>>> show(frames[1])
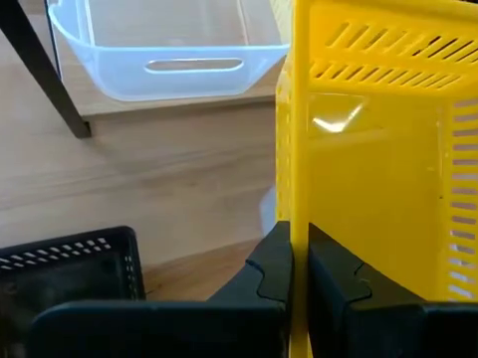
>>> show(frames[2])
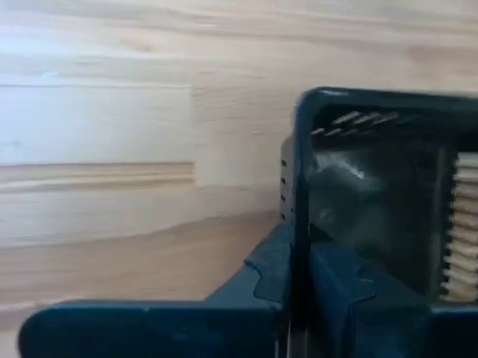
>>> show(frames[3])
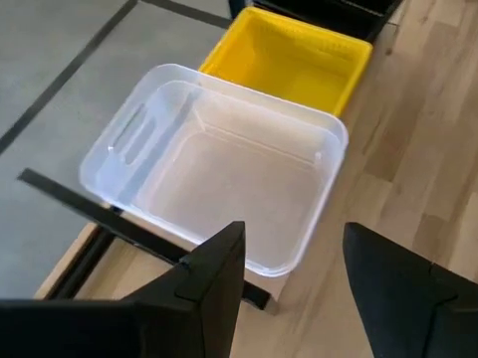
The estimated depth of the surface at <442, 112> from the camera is 16.0 in.
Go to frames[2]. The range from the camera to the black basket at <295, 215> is 3.5 in.
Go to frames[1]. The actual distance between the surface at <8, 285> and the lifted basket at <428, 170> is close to 11.7 in.
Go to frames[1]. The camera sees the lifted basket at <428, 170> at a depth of 7.0 in.
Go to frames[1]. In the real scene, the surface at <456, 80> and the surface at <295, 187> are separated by 5.4 in, point to point.
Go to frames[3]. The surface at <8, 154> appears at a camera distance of 65.4 in.
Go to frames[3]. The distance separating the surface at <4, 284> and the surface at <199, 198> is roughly 56.5 in.
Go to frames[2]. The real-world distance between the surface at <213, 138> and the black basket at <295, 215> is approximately 2.9 in.
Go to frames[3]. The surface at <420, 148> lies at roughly 15.4 in from the camera.
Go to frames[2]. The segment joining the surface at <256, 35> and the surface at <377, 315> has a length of 5.2 in.
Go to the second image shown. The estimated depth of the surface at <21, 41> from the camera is 5.1 in.
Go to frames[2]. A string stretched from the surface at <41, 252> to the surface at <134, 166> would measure 2.1 in.
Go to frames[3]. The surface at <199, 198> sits 14.8 in from the camera.
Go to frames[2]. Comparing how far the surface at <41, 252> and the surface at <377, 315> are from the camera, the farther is the surface at <41, 252>.
